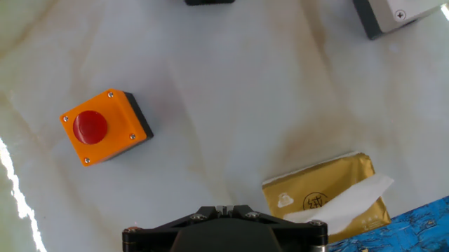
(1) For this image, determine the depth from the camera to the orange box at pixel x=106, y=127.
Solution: 37.6 centimeters
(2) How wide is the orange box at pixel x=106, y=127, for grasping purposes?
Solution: 9.4 centimeters
